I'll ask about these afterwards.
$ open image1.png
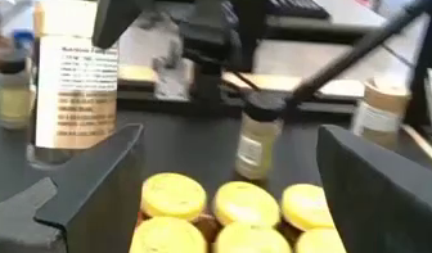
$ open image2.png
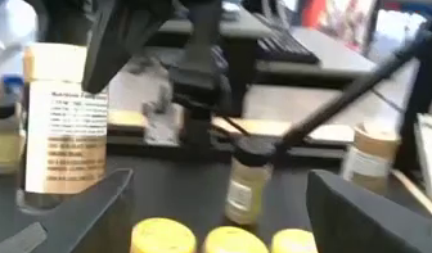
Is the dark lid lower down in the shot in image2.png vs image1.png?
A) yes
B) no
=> A
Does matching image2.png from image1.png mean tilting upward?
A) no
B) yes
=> B
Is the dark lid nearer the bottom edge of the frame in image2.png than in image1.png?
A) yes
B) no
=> A
